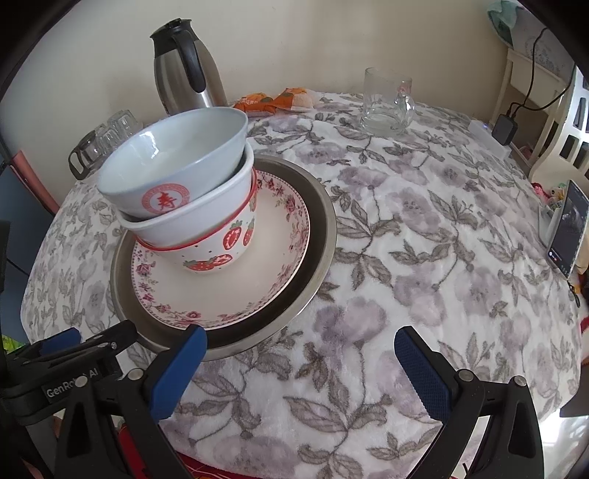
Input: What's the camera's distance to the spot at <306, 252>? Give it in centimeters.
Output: It's about 17.6 cm away.
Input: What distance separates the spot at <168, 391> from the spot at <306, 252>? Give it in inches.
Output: Approximately 5.4 in.
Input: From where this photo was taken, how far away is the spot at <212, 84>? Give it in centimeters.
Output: The spot at <212, 84> sits about 30.9 cm away.
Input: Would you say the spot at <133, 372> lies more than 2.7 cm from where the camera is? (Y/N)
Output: Y
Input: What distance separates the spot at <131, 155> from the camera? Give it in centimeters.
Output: 12.7 cm, roughly.
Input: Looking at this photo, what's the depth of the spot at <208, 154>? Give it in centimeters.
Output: I'd estimate 9.9 cm.
